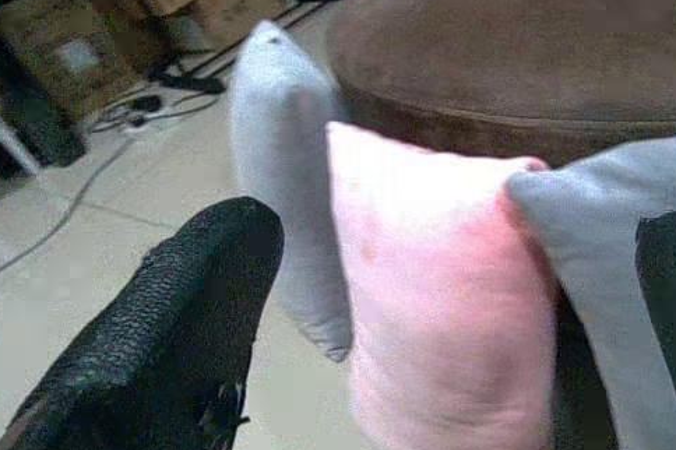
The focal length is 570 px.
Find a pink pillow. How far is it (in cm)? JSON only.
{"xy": [443, 266], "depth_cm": 43.6}
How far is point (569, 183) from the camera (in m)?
0.347
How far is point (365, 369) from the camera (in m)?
0.593
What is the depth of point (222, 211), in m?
0.089
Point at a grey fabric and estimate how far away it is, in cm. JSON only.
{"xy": [285, 101], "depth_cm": 59.4}
